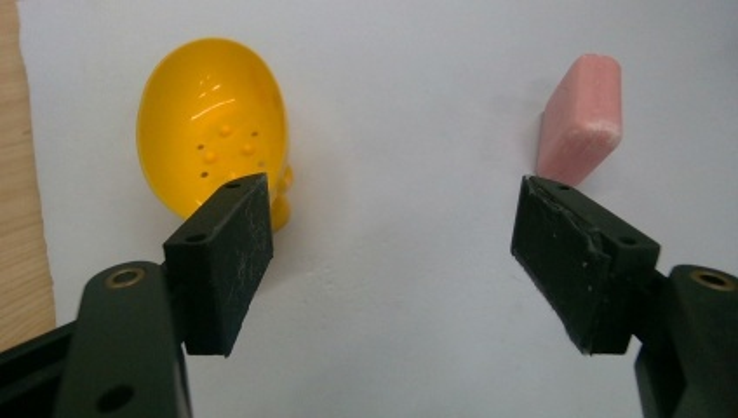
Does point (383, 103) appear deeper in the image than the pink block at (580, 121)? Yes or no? Yes
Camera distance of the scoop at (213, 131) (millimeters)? 226 mm
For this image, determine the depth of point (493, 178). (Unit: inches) 9.9 in
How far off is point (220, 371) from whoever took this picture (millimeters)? 181 mm
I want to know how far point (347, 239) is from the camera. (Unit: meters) 0.222 m
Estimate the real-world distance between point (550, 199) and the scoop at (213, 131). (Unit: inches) 7.7 in
